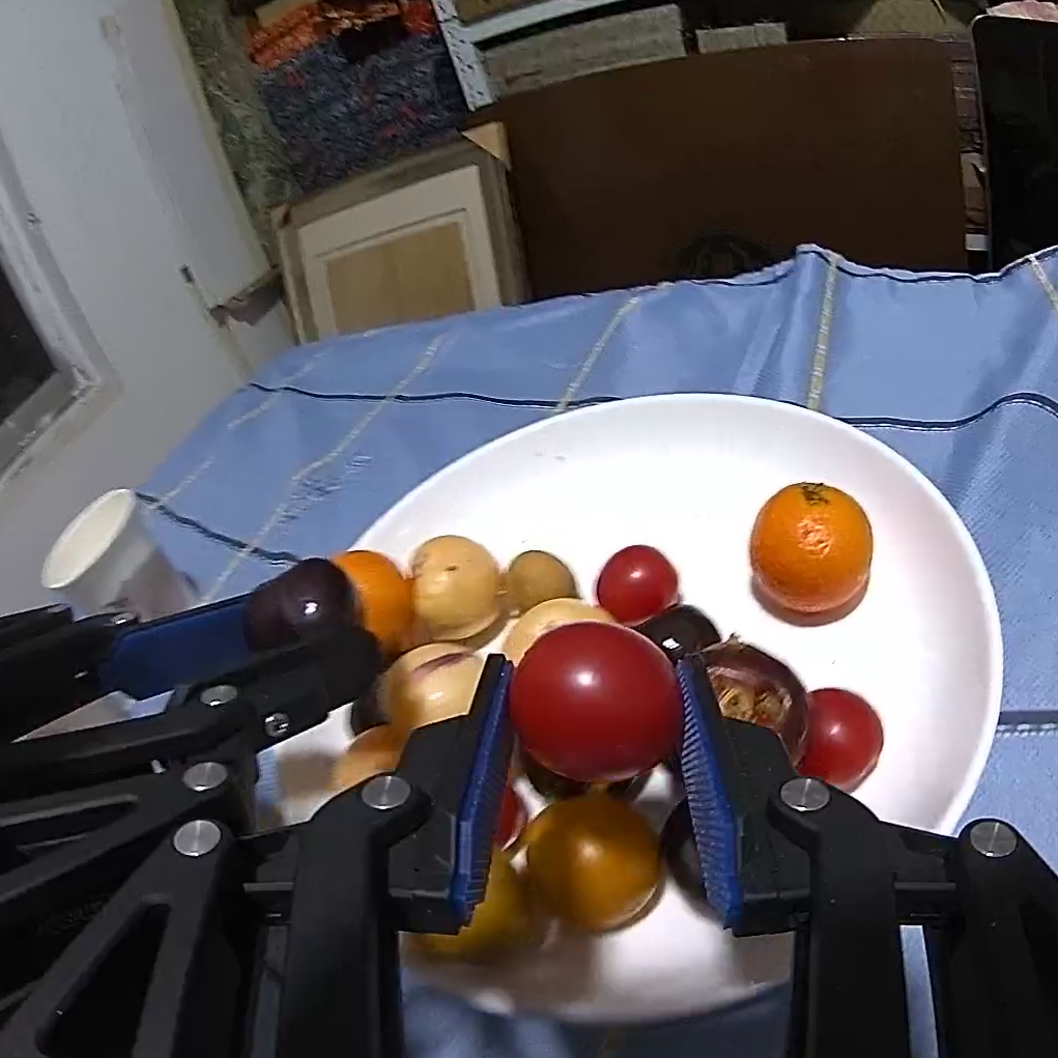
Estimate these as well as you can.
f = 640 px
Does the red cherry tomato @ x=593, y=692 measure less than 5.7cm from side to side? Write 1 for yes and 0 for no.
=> 1
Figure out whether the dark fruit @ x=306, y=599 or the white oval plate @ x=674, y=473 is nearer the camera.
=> The dark fruit is closer to the camera.
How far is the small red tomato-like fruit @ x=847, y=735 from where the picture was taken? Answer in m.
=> Maybe 0.159m.
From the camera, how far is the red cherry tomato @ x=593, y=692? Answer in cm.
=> About 10.0cm from the camera.
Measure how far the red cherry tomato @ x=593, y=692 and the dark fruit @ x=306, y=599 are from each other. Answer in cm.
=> approx 7.9cm
